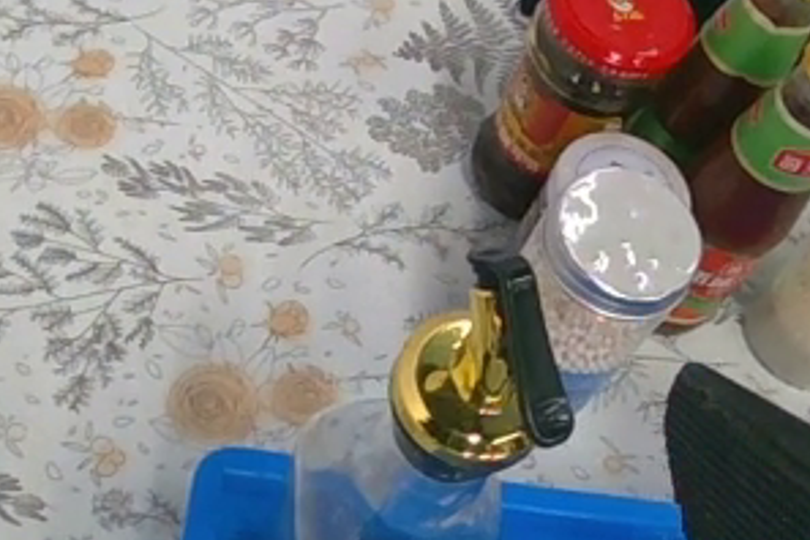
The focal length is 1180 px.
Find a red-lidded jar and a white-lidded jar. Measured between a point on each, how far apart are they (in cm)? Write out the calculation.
Red-lidded jar: at (615, 28), depth ≈ 49.4 cm
White-lidded jar: at (615, 233), depth ≈ 42.2 cm
Offset across the image ≈ 8.8 cm
Depth offset = 49.4 - 42.2 = 7.2 cm
Distance = √(offset across the image² + depth offset²) = √(8.8² + 7.2²) = 11.4 cm
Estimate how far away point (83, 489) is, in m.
0.492
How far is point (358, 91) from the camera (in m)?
0.628
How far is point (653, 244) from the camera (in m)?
0.423
